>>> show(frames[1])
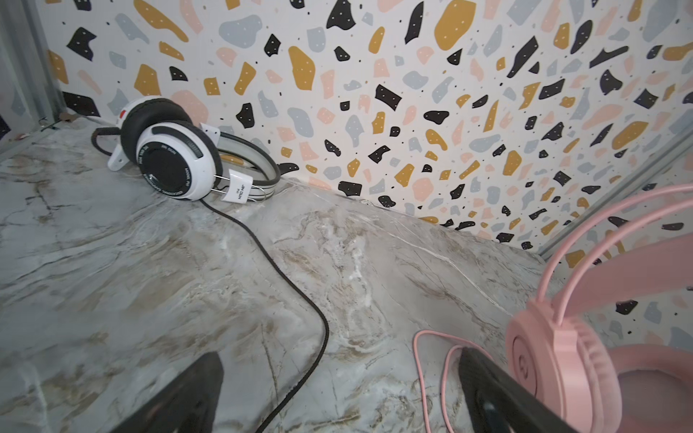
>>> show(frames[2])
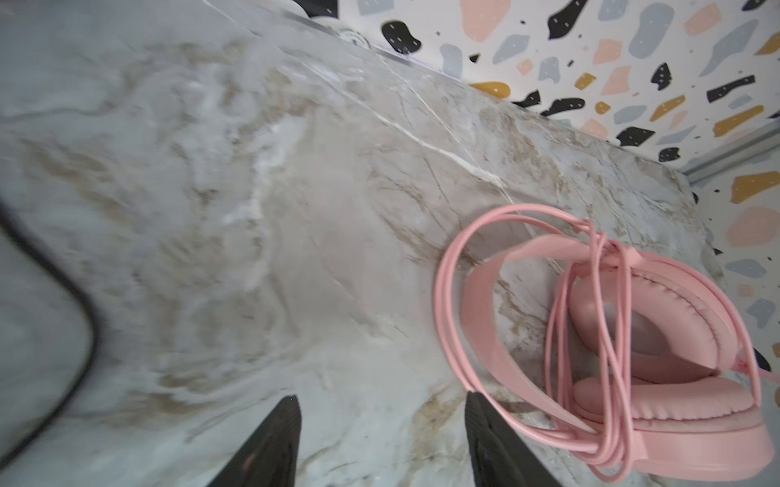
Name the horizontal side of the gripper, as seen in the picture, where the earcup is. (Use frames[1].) left
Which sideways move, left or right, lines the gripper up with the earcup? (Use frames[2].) right
